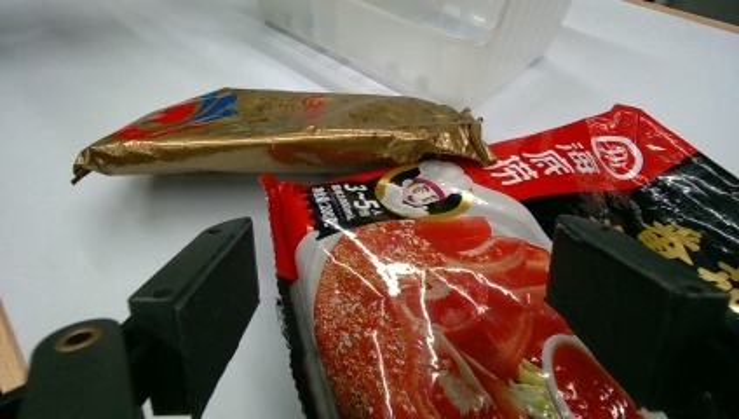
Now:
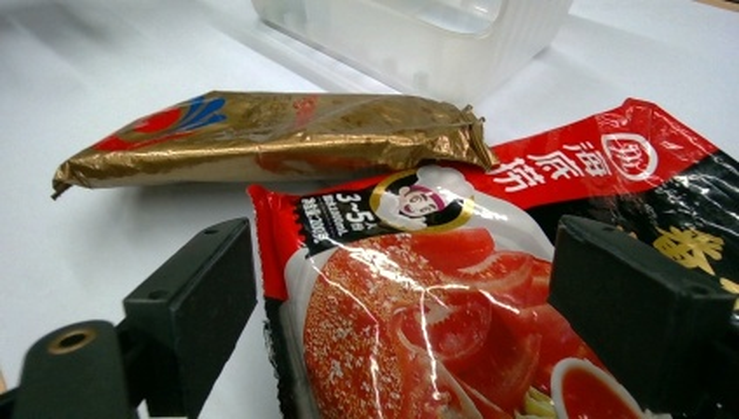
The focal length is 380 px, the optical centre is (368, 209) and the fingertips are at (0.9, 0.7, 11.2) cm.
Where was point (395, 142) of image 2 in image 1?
[400, 137]
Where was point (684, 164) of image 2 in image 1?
[666, 165]
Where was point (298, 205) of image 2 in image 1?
[309, 193]
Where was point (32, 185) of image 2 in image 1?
[47, 174]
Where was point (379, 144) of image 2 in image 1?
[385, 138]
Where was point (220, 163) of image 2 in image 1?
[234, 153]
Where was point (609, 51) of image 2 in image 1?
[599, 61]
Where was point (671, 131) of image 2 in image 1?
[656, 135]
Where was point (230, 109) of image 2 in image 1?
[242, 104]
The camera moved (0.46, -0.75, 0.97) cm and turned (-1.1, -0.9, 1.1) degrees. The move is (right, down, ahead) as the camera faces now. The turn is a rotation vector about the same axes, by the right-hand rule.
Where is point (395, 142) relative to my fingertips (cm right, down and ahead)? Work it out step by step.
Same point in image 1: (400, 137)
Lens distortion: small
Corrected for the turn = (400, 137) rotated by (1.1, 0.9, -1.1) degrees = (405, 129)
Shift in y = 129 − 142 = -13 px
Pixels from centre = 129 − 209 = -80 px
Depth = (focal length × move down − pixels from centre × move ahead) ÷ shift = (380 × (-0.75) − (-80) × 0.97) ÷ (-13) = (-285 − (-77.6)) ÷ (-13) = -207.4 ÷ (-13) = 16.0 cm
Right of the camera = (x − centre x) × depth ÷ focal length = (395 − 368) × 16.0 ÷ 380 = 1.1 cm
Down from the camera = (y − centre y) × depth ÷ focal length = (142 − 209) × 16.0 ÷ 380 = -2.8 cm
Offset = (right, down, depth) − fingertips = (1.1, -2.8, 16.0) − (0.9, 0.7, 11.2) = (0.2, -3.5, 4.8) cm
Would the fingertips close on that exact spot? no
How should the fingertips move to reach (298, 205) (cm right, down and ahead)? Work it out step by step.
Same point in image 1: (309, 193)
Lens distortion: small
Corrected for the turn = (309, 193) rotated by (1.1, 0.9, -1.1) degrees = (315, 187)
Shift in y = 187 − 205 = -18 px
Pixels from centre = 187 − 209 = -22 px
Depth = (focal length × move down − pixels from centre × move ahead) ÷ shift = (380 × (-0.75) − (-22) × 0.97) ÷ (-18) = (-285 − (-21.34)) ÷ (-18) = -263.66 ÷ (-18) = 14.6 cm
Right of the camera = (x − centre x) × depth ÷ focal length = (298 − 368) × 14.6 ÷ 380 = -2.7 cm
Down from the camera = (y − centre y) × depth ÷ focal length = (205 − 209) × 14.6 ÷ 380 = -0.2 cm
Offset = (right, down, depth) − fingertips = (-2.7, -0.2, 14.6) − (0.9, 0.7, 11.2) = (-3.6, -0.9, 3.4) cm
Would the fingertips close on that exact spot? no
